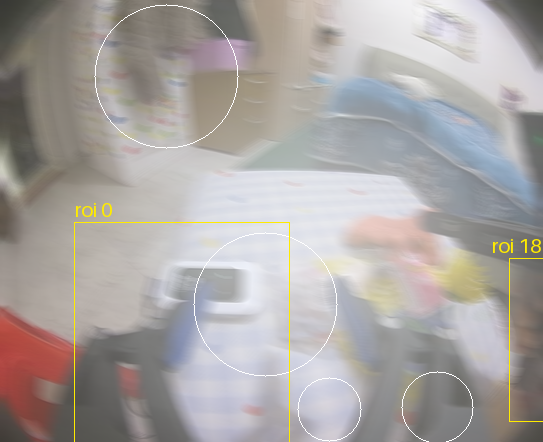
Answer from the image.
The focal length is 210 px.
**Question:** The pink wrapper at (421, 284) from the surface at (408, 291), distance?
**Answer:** 1.4 cm

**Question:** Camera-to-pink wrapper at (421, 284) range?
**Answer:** 14.0 cm

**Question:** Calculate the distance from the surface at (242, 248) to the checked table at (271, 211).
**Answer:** 7.7 cm

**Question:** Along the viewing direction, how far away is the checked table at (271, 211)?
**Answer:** 29.5 cm

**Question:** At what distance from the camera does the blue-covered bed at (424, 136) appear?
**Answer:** 38.4 cm

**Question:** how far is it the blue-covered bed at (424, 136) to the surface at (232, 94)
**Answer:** 109.8 cm

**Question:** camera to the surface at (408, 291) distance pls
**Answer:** 14.3 cm

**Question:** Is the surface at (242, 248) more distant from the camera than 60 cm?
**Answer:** No

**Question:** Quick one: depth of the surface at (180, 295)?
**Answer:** 17.7 cm

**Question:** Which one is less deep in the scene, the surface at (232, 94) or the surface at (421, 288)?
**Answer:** The surface at (421, 288)

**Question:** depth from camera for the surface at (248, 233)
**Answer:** 26.3 cm

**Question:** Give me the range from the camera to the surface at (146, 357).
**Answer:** 5.2 cm

